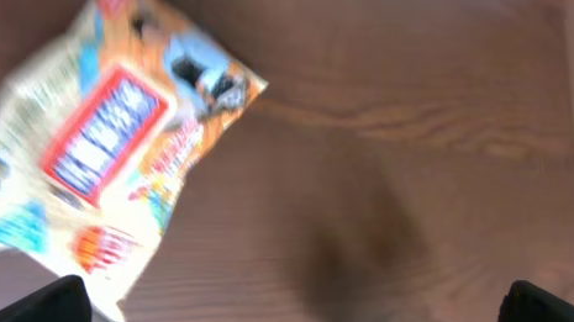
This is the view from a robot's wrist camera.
With 280 millimetres more along my pointing direction, would I still be short of the yellow-orange snack packet at [93, 152]?

no

Give the horizontal offset in the image from the fingertips to the yellow-orange snack packet at [93, 152]. [millimetres] Leave out the unit. Count left as positive.

131

